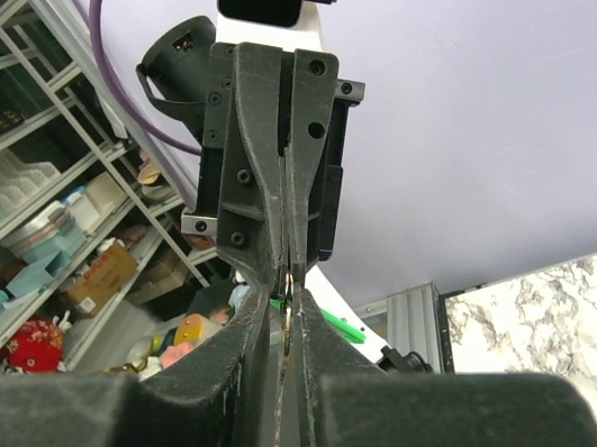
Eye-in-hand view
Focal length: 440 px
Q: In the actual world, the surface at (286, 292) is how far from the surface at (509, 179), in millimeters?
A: Best guess: 650 mm.
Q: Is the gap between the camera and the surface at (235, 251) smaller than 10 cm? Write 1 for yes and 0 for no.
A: 0
